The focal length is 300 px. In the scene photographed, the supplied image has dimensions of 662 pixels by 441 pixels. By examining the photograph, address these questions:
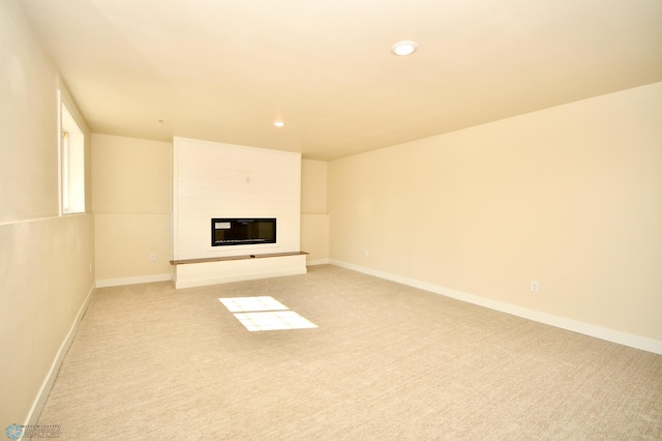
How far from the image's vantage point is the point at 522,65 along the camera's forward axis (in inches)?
96.6

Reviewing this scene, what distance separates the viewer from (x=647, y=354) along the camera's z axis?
2750 millimetres

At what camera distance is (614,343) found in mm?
2988

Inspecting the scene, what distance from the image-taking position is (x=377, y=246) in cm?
589

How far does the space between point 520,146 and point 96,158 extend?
6.18 m

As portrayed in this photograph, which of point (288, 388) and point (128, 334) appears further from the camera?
point (128, 334)

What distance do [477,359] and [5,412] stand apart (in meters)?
3.02

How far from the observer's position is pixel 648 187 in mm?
2844

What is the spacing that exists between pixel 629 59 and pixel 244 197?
5.26 meters

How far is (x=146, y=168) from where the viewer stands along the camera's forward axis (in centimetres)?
527

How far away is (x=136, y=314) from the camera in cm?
361

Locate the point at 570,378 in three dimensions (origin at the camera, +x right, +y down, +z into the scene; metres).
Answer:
(1.83, 1.21, 2.34)

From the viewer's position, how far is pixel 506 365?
251 cm

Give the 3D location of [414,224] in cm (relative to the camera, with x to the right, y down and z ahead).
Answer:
(141, 6, 516)

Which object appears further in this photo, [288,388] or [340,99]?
[340,99]

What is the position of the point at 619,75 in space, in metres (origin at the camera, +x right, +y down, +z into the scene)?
(2.48, -1.25, 2.63)

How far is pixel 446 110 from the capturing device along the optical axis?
3525 mm

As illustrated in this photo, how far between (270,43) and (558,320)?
13.1 ft

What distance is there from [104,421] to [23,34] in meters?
2.35

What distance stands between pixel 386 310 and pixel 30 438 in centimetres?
323

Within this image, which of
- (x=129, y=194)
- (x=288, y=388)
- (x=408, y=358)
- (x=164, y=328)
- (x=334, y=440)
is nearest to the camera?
(x=334, y=440)

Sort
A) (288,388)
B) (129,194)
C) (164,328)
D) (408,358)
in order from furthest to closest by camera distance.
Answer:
1. (129,194)
2. (164,328)
3. (408,358)
4. (288,388)

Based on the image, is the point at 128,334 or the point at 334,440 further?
the point at 128,334
